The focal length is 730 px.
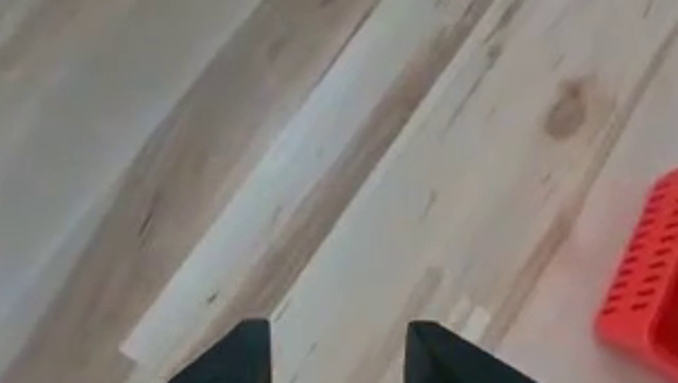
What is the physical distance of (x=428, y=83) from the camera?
359mm

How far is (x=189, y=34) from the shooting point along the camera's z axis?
1.062 feet

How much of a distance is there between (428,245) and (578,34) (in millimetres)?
142

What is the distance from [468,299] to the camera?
349 millimetres

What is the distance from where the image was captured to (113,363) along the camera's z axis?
0.960 feet

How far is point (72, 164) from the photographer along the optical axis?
299 millimetres

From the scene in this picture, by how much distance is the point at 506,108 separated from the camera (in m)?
0.37

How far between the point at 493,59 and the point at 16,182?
9.19 inches

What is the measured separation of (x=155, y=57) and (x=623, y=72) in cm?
24.4

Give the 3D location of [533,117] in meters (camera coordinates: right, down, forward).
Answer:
(0.097, -0.037, 0.375)

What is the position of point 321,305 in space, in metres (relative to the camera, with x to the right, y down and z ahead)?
(-0.009, 0.052, 0.325)

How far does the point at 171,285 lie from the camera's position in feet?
1.00

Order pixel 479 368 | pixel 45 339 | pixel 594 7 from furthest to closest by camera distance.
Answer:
1. pixel 594 7
2. pixel 45 339
3. pixel 479 368

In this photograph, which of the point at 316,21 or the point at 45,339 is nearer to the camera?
the point at 45,339

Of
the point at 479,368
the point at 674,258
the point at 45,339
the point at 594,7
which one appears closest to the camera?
the point at 479,368

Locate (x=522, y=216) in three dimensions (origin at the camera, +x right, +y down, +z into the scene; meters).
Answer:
(0.089, 0.013, 0.365)

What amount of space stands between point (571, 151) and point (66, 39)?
0.25m

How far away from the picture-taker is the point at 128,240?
0.30m

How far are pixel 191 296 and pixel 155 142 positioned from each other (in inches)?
2.71

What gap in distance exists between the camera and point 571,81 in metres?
0.39

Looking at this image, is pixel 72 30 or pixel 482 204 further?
pixel 482 204

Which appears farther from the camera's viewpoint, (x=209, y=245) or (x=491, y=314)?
(x=491, y=314)

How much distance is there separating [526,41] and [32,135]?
244mm
